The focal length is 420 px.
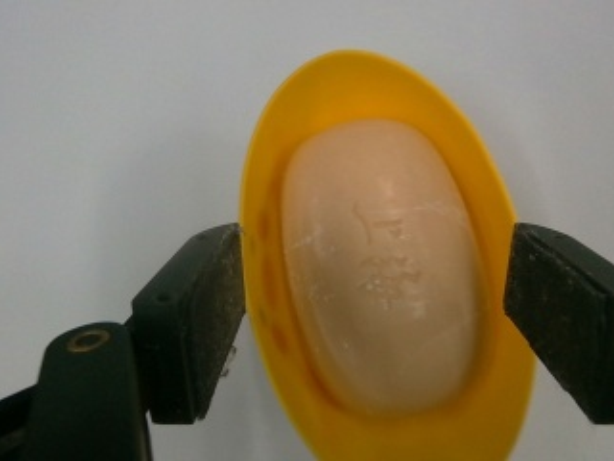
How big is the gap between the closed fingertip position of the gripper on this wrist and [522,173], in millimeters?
88

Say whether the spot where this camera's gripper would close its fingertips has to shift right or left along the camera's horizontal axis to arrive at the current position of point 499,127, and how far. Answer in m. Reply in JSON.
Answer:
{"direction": "right", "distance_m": 0.061}

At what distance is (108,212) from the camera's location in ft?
0.60

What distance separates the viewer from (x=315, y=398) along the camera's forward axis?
10.2cm

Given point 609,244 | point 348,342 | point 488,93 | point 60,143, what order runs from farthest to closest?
1. point 60,143
2. point 488,93
3. point 609,244
4. point 348,342

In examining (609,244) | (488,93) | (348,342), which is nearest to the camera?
(348,342)

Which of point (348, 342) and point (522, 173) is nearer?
point (348, 342)

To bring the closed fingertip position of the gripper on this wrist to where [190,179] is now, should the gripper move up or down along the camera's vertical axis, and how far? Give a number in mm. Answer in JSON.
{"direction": "up", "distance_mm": 28}

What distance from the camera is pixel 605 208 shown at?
15.1cm

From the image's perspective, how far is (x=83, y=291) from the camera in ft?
0.58

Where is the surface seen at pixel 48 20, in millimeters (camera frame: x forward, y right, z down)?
(214, -125, -103)

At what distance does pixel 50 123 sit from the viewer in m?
0.20

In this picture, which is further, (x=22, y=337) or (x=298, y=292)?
(x=22, y=337)

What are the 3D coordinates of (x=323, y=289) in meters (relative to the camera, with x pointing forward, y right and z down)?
(0.097, 0.004, 0.014)

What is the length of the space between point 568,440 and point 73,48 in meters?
0.27

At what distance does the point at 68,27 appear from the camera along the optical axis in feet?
0.69

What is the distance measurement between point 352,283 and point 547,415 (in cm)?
10.2

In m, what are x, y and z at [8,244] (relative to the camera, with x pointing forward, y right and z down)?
(0.188, -0.126, 0.006)

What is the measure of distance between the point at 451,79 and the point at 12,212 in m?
0.20

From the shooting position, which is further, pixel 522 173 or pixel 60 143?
pixel 60 143

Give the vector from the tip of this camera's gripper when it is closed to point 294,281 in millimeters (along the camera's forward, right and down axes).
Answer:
(-10, -21, 6)

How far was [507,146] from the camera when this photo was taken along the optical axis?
0.16 meters

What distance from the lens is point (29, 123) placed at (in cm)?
20.1

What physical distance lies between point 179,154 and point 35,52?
9.5cm

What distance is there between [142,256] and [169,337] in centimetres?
11.9

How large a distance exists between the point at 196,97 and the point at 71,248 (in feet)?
0.27

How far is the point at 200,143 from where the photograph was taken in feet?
0.61
